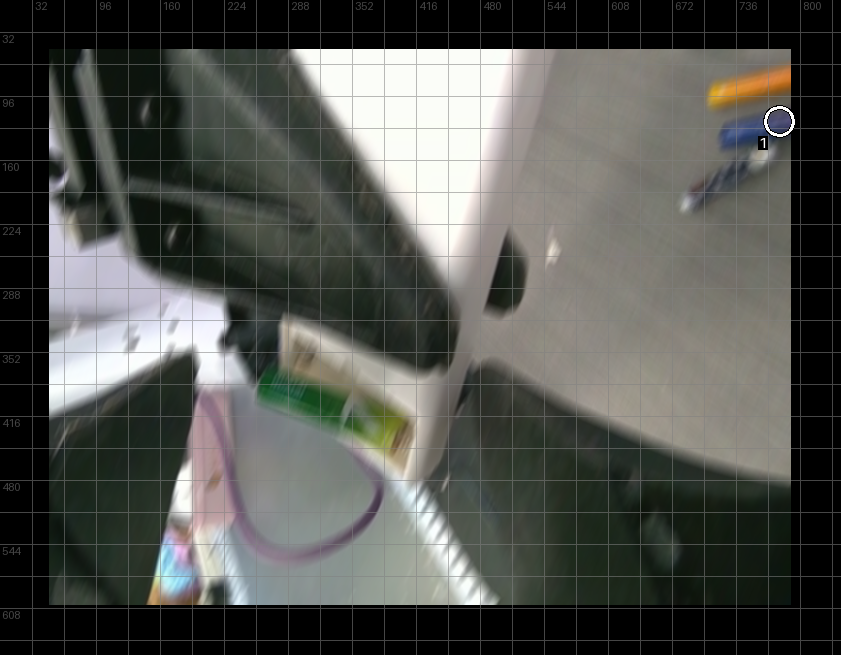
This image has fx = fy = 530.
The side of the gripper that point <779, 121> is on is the right.
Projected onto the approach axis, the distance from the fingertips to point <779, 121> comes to 5.2in.
